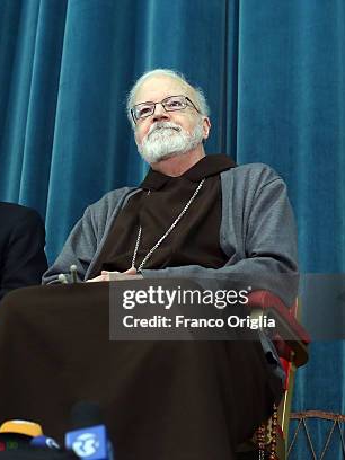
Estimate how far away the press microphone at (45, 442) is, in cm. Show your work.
Edge pixels: (30, 442), (60, 446)
Physical size across the line of sight ≈ 4.0 cm
Size in pixels = sqrt((60 - 30)^2 + (446 - 442)^2) = 30 px
Focal length ≈ 910 px
Depth = focal length * physical size / size in pixels = 910 * 4.0 / 30 = 121.3 cm
